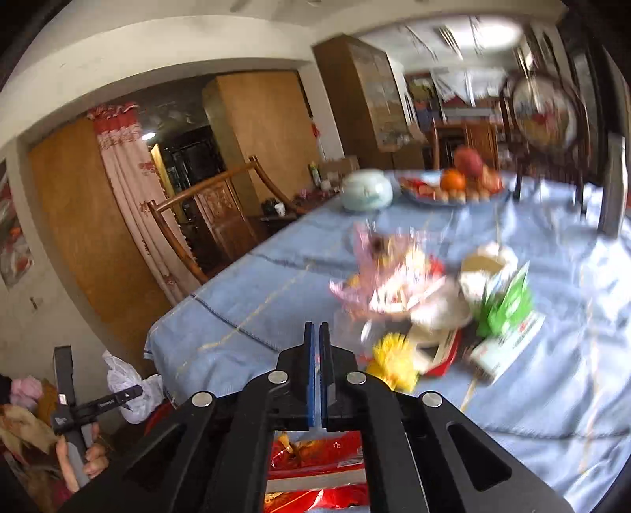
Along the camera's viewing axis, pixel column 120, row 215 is 1185 millimeters out.
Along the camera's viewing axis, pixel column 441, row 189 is 522 millimeters out.
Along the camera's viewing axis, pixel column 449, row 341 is 204 millimeters out.
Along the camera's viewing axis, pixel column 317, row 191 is 2328 millimeters out.
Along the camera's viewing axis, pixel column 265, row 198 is 2112 millimeters out.
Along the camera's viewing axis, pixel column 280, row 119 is 2050 millimeters out.
